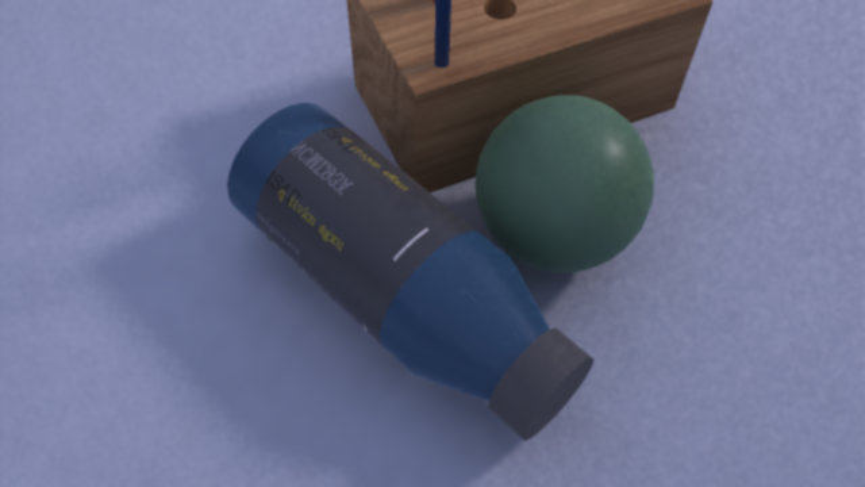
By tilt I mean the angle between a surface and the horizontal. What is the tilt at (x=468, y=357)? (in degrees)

53

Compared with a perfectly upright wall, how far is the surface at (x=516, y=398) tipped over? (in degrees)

38

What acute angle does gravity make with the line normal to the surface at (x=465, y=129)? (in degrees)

90

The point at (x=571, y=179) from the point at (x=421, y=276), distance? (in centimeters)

5

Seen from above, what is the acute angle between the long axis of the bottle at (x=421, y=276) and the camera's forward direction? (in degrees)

46

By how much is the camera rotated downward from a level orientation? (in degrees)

56

